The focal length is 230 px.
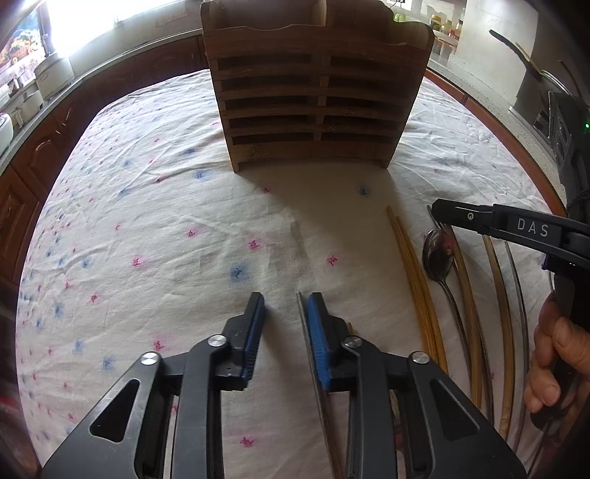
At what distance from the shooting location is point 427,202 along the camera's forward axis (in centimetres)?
16.5

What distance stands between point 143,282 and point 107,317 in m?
0.039

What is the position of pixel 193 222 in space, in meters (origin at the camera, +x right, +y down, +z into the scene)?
(-0.064, -0.014, 0.152)

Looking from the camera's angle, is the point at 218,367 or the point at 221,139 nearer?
the point at 218,367

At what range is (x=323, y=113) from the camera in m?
0.139

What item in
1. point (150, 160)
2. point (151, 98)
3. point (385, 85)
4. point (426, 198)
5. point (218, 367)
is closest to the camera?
point (218, 367)

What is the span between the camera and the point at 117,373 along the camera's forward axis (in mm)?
97

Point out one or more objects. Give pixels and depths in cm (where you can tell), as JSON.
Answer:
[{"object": "flowered tablecloth", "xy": [148, 228], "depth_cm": 15.0}, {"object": "slatted wooden utensil holder", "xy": [317, 96], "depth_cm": 12.8}, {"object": "steel chopstick", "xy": [303, 321]}, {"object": "spoon", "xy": [437, 254], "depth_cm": 12.7}]

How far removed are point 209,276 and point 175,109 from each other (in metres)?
0.251

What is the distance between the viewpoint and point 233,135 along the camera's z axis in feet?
0.491

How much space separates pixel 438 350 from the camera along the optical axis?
105 millimetres

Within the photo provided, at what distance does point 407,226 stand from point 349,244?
52mm

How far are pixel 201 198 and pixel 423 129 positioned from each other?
0.277 metres

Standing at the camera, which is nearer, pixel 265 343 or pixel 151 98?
pixel 265 343

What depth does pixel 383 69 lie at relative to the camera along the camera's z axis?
4.20 inches

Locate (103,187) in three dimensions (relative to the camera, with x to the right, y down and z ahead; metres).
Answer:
(-0.188, -0.057, 0.177)

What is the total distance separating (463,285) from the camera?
126mm

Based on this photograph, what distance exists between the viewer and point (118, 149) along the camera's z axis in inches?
8.26
